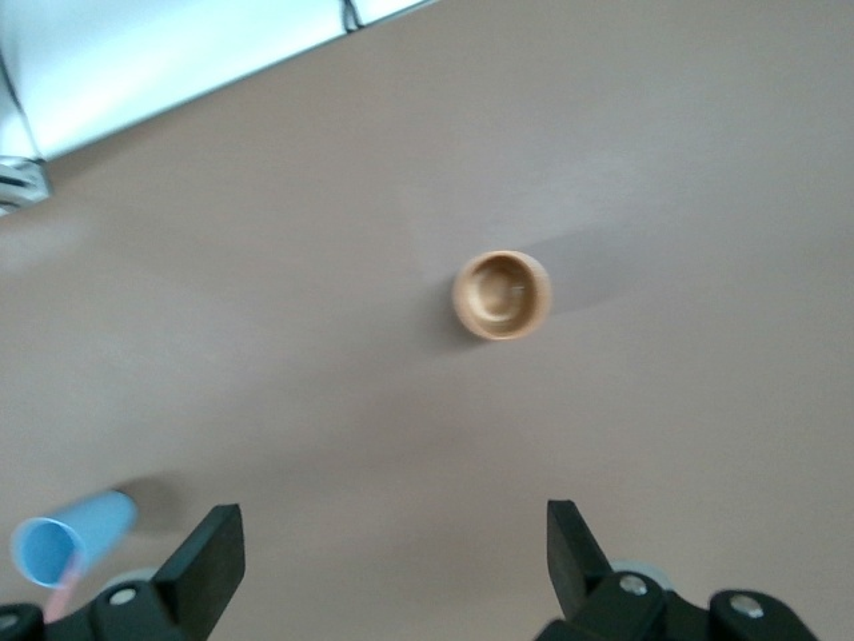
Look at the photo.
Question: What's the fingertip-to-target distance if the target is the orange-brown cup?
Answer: 42.5 centimeters

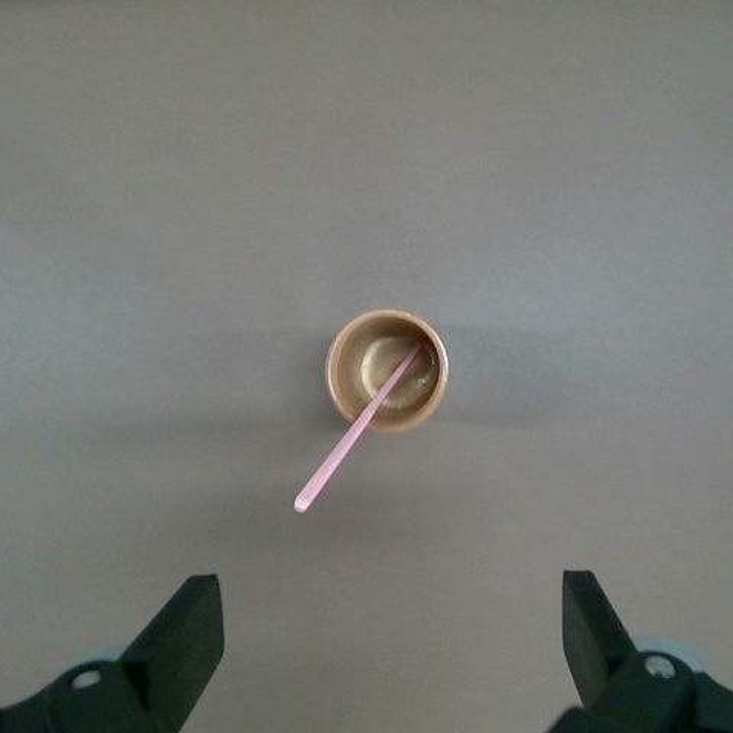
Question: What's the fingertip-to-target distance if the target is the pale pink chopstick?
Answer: 18.5 centimeters

